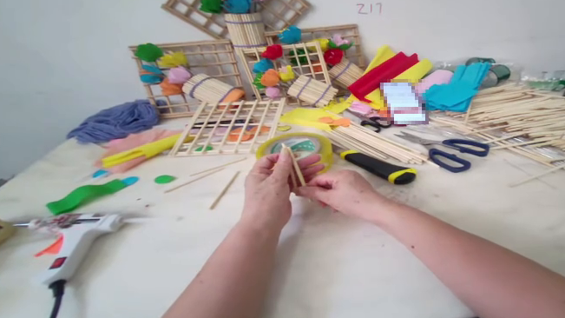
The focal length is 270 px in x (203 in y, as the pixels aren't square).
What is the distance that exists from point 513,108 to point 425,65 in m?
0.286

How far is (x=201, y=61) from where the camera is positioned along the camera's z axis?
0.706m

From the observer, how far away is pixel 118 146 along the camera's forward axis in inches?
25.07

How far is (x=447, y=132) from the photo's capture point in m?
0.460

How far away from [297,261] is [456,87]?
0.575 meters

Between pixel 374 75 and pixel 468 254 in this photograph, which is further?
pixel 374 75

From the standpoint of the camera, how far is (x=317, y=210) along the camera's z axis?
38.2 cm

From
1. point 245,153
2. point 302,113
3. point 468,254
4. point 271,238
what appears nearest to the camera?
point 468,254

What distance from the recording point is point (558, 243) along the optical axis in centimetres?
25.3

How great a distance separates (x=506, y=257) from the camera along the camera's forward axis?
208 millimetres

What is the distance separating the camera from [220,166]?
1.721ft

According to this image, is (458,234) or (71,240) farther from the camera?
(71,240)

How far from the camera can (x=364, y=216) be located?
29.5 cm

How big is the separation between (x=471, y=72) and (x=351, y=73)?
31.0cm

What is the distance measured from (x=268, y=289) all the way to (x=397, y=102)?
19.32 inches

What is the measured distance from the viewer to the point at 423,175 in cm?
38.9

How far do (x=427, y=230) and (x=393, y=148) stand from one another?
0.774 feet

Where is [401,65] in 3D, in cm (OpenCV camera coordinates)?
(29.3, -31.4, 61.5)

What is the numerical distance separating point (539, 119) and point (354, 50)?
476 millimetres

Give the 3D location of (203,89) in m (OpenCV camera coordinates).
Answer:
(-0.176, -0.214, 0.675)

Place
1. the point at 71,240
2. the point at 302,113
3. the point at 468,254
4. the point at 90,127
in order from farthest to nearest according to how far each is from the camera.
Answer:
1. the point at 90,127
2. the point at 302,113
3. the point at 71,240
4. the point at 468,254

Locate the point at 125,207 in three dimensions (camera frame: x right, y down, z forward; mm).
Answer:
(-218, 90, 482)

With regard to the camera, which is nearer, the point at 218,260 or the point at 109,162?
the point at 218,260
